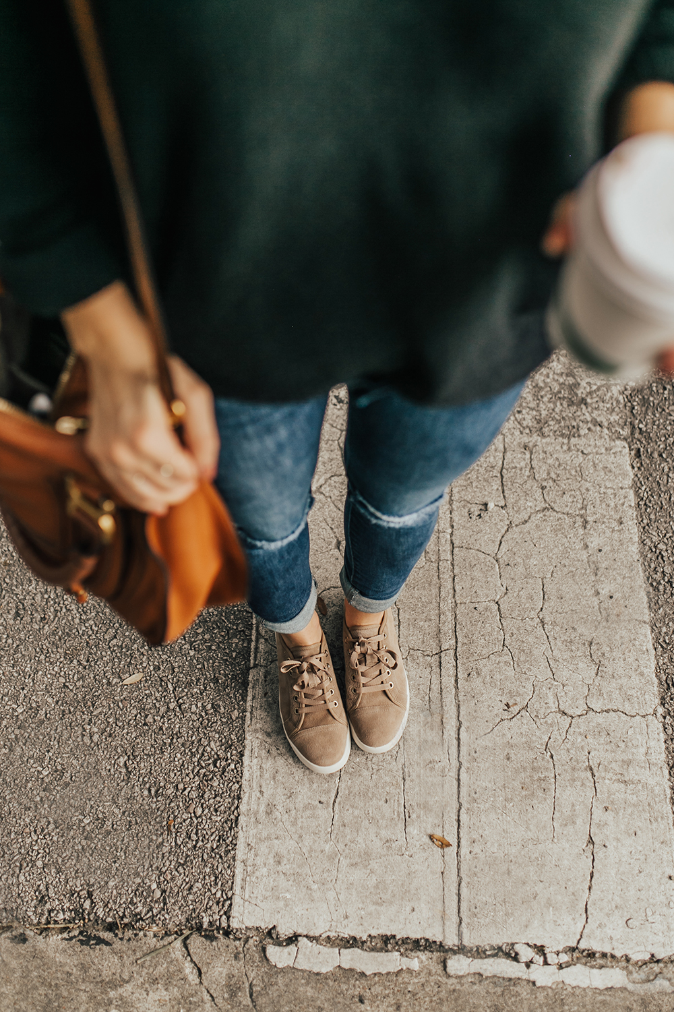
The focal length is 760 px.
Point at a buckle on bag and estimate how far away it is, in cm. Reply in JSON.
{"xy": [91, 509], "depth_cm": 63.1}
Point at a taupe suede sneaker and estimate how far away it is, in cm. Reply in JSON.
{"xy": [312, 706], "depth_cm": 108.2}
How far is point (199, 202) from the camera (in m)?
0.529
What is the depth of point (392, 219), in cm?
54.4
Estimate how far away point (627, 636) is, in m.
1.194
